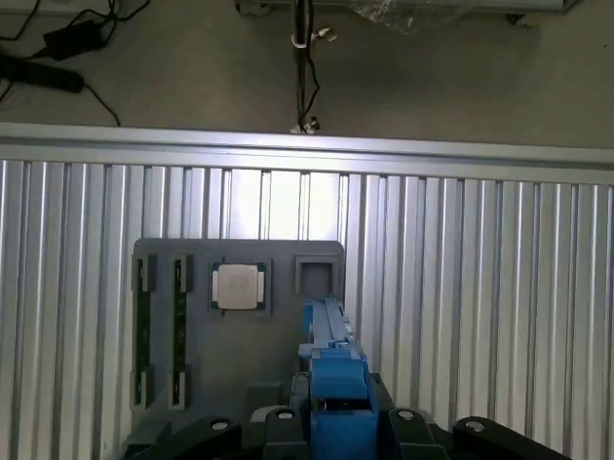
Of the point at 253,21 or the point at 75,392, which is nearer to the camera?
the point at 75,392

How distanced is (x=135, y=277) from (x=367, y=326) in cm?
22.7

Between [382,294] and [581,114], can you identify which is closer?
[382,294]

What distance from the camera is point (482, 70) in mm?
1269

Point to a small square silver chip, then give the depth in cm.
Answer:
[239, 286], 35.9 cm

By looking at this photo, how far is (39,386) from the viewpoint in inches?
14.67

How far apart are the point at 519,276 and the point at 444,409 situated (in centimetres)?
15.7

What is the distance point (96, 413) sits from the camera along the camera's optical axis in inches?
14.70

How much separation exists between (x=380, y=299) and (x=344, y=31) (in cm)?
112.4

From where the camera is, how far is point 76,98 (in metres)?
1.212

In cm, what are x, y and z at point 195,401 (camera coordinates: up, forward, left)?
(-16.6, 36.6, 10.8)

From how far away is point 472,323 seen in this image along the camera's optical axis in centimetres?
39.0

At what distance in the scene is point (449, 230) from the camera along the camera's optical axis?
39.4 centimetres

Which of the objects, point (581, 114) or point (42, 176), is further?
point (581, 114)

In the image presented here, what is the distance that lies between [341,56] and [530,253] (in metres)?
1.043

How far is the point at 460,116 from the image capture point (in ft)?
4.116

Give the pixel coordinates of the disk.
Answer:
[335,382]

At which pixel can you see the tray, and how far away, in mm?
(161,261), 371 mm

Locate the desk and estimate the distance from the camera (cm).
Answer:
(481, 290), 39.2 cm

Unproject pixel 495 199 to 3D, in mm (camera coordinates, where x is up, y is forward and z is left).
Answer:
(32, 399, -197)

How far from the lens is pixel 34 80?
1.189 m
